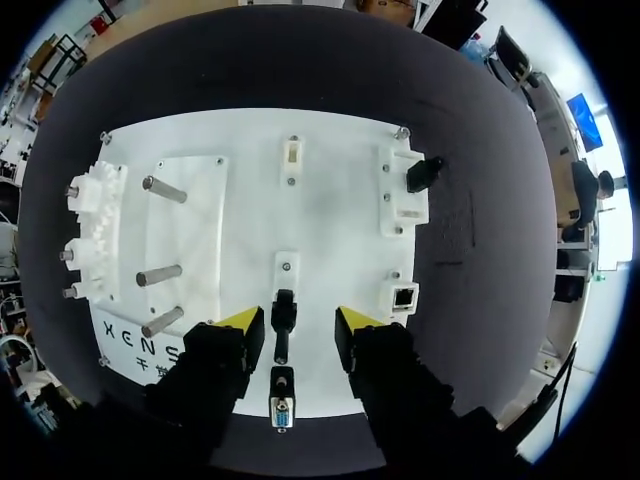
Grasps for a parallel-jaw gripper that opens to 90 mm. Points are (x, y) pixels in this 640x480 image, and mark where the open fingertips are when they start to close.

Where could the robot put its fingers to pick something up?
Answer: [[267, 157], [318, 165]]

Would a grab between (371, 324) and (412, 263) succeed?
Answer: Yes

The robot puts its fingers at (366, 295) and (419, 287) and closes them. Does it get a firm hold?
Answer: Yes

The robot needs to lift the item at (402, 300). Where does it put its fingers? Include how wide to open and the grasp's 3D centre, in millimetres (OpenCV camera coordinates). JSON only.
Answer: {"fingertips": [[380, 323], [408, 266]], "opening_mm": 46, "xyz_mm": [62, 44, 138]}

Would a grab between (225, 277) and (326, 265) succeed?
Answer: No

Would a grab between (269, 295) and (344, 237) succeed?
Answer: No

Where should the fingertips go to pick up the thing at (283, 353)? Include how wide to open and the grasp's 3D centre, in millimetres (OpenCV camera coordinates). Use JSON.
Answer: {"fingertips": [[249, 315], [315, 315]], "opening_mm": 32, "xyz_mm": [-12, 39, 95]}

